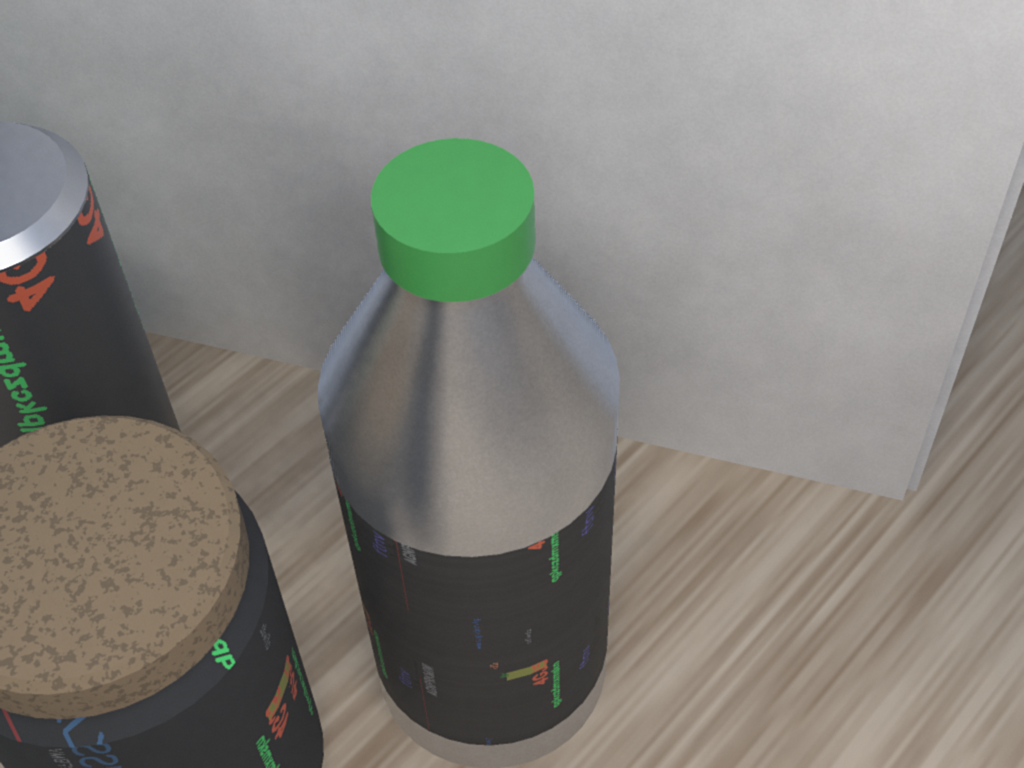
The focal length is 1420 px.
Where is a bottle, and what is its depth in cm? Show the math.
Location: (475, 463)
Edge pixels: (327, 447), (616, 458)
Apparent size = √((616 - 327)² + (458 - 447)²) = 289 px
True size ≈ 6.2 cm
Distance = focal length · true size / apparent size = 1420 · 6.2 / 289 = 30.5 cm
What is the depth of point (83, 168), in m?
0.34
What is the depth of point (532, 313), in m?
0.27
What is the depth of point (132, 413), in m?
0.39
